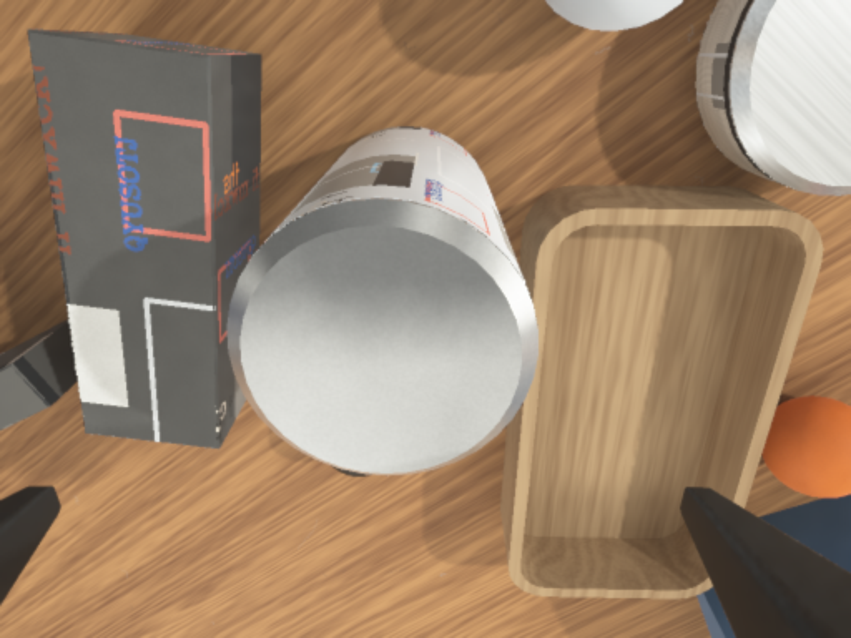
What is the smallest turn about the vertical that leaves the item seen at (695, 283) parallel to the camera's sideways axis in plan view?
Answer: 90 degrees
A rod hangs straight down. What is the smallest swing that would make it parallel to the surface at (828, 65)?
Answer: 90 degrees
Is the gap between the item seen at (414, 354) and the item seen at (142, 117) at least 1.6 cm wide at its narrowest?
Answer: Yes
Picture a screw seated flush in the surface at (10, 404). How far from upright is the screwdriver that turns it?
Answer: 0 degrees
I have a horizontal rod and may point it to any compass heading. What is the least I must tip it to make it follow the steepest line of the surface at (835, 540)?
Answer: 90 degrees
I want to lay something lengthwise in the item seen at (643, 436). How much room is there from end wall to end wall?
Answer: 17.2 cm
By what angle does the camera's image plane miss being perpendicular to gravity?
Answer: 25 degrees
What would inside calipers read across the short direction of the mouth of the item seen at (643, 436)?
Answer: 8.6 cm
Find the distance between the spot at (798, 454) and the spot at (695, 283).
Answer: 8.1 cm
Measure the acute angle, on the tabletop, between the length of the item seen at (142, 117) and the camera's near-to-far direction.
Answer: 6 degrees
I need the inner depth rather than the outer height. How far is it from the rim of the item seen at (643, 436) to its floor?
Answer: 3.1 cm
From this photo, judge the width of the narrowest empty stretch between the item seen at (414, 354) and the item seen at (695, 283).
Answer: 1.4 cm
